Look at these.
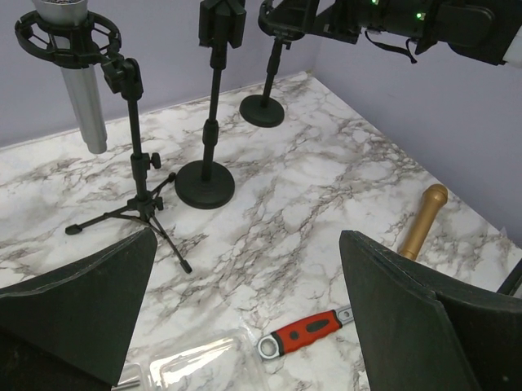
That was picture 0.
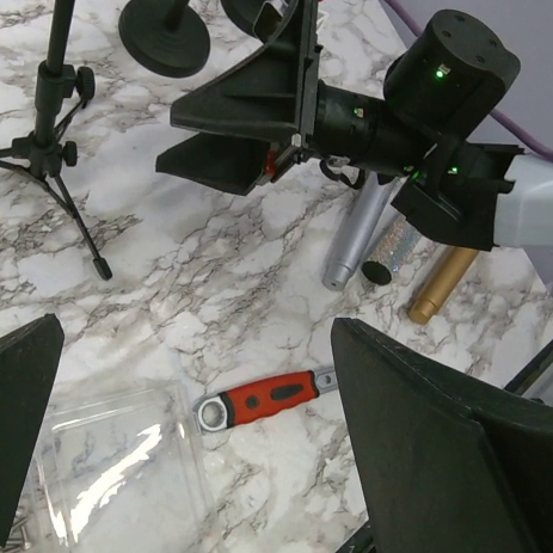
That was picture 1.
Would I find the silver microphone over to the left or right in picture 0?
Left.
